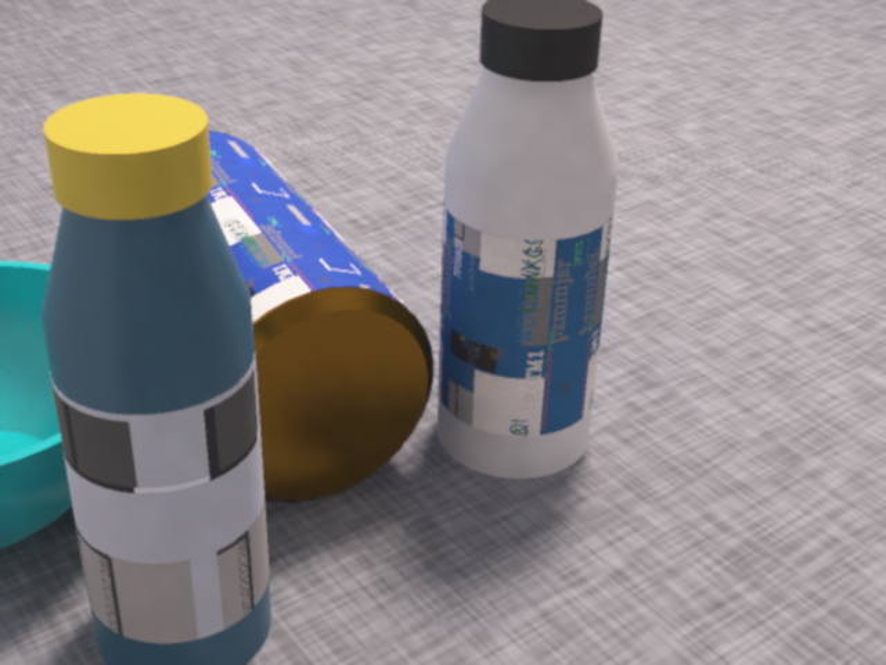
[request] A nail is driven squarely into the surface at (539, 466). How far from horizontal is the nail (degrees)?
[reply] 0 degrees
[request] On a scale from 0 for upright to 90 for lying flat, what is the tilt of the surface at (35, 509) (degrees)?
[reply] 28 degrees
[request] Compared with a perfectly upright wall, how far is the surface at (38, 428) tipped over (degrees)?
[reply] 46 degrees
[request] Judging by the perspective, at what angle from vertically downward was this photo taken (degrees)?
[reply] 58 degrees
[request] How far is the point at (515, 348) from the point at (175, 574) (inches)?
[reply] 4.4 inches
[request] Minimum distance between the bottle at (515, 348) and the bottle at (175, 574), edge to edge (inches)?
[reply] 2.9 inches
